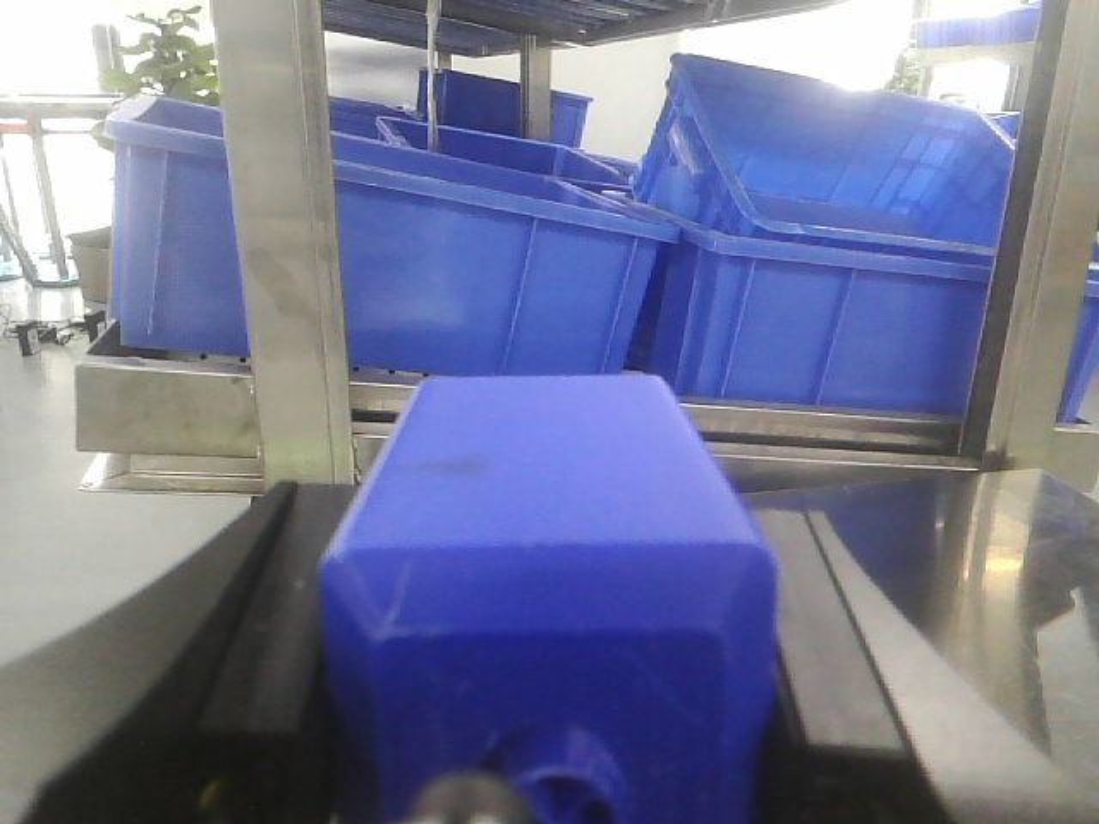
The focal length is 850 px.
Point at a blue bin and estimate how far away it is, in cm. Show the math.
Position in the image: (562, 634)
Edge pixels: (321, 599), (775, 599)
Span in the image = 775 - 321 = 454 px
Physical span ≈ 4.1 cm
Depth = focal length * physical span / span in the image = 850 * 4.1 / 454 = 7.7 cm
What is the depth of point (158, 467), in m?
0.646
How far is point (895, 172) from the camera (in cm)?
109.2
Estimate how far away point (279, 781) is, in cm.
7.2
